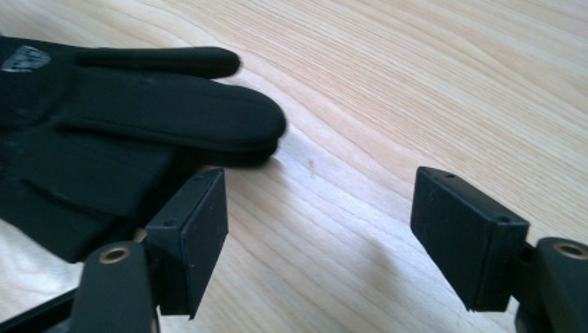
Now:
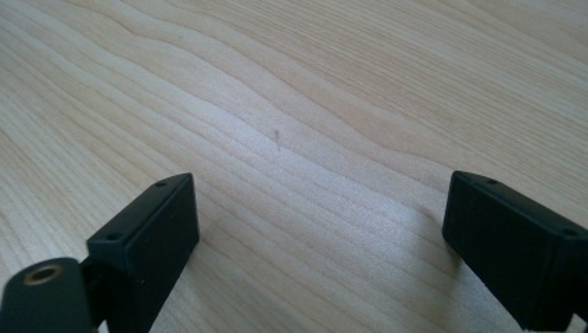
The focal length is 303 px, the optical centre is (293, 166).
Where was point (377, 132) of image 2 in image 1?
[398, 166]
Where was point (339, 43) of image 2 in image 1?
[366, 84]
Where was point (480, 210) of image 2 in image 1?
on the gripper
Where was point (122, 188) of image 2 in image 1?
hidden
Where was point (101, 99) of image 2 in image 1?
hidden
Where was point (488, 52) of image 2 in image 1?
[499, 98]
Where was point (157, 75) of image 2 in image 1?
hidden
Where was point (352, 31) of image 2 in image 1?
[378, 73]
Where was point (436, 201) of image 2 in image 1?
hidden
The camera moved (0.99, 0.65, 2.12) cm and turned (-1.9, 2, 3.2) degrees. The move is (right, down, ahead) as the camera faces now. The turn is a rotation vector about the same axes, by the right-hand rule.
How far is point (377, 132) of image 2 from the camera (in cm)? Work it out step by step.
In image 1: (398, 166)
Lens distortion: small
Without the rotation = (398, 166) rotated by (1.9, -2, -3.2) degrees = (386, 151)
Parallax in y = 151 - 132 = 19 px
Pixels from centre = 151 - 166 = -15 px
Depth = (focal length * move down - pixels from centre * move ahead) / parallax = (303 * 0.65 - (-15) * 2.12) / 19 = (196.95 - (-31.8)) / 19 = 228.75 / 19 = 12.0 cm
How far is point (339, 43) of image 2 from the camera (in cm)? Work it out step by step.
In image 1: (366, 84)
Lens distortion: small
Without the rotation = (366, 84) rotated by (1.9, -2, -3.2) degrees = (351, 70)
Parallax in y = 70 - 43 = 27 px
Pixels from centre = 70 - 166 = -96 px
Depth = (focal length * move down - pixels from centre * move ahead) / parallax = (303 * 0.65 - (-96) * 2.12) / 27 = (196.95 - (-203.52)) / 27 = 400.47 / 27 = 14.8 cm
